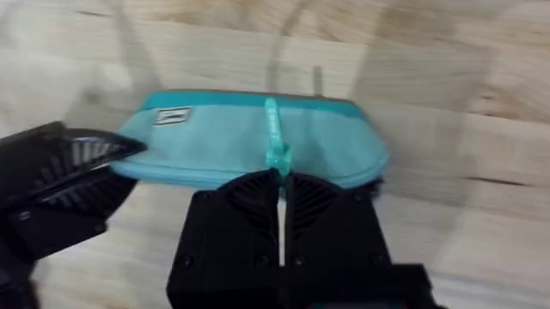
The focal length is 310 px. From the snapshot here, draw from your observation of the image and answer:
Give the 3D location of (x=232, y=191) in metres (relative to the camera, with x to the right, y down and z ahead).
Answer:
(-0.024, 0.021, 0.160)

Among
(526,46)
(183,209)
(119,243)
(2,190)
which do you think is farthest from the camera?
(119,243)

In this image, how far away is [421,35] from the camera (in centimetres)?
25.8

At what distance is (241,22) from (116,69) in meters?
0.138

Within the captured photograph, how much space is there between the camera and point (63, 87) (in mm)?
334

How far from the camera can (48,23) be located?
0.309 meters

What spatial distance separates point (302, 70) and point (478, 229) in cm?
23.3

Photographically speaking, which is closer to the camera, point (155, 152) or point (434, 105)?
point (155, 152)

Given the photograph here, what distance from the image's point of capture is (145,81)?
0.315m

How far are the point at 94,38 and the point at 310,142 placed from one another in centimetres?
24.0

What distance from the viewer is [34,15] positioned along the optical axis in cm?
30.8

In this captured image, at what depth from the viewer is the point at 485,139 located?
279mm

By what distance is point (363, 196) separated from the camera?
15.0 centimetres

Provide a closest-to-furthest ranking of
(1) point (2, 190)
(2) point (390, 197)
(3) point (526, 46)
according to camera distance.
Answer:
(1) point (2, 190) < (3) point (526, 46) < (2) point (390, 197)

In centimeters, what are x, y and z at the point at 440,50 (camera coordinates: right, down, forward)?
(13.4, -8.3, 26.0)

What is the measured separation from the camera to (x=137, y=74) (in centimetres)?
31.3

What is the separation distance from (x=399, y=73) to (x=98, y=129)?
31.4 centimetres

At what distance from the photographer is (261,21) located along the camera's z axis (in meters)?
0.275

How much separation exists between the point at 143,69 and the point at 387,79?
232mm

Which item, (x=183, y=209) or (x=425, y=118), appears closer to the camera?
(x=425, y=118)

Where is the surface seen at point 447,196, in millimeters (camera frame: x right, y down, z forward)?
(163, 46, 304)

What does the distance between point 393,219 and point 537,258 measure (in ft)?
0.471
